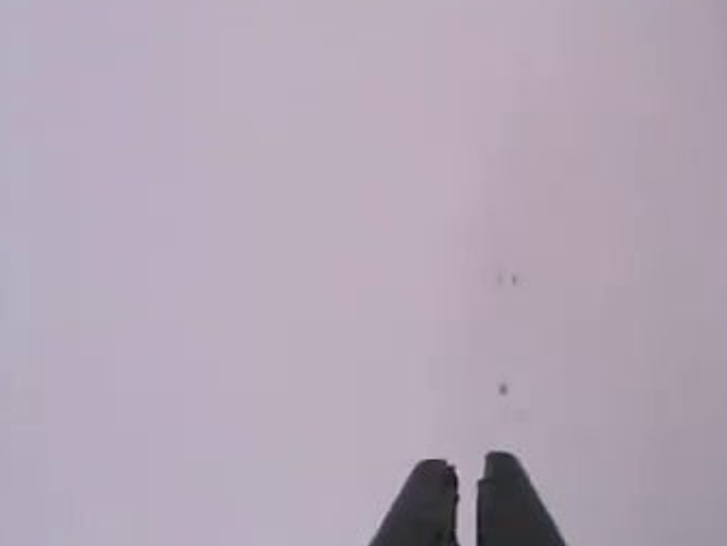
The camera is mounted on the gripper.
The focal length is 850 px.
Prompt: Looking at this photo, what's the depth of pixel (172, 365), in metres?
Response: 0.25m

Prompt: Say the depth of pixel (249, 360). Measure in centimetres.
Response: 25cm

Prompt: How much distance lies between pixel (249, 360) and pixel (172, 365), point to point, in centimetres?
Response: 2cm

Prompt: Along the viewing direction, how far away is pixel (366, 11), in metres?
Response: 0.30m

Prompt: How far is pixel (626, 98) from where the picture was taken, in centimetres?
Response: 27cm

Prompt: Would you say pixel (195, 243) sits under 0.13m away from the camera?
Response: no

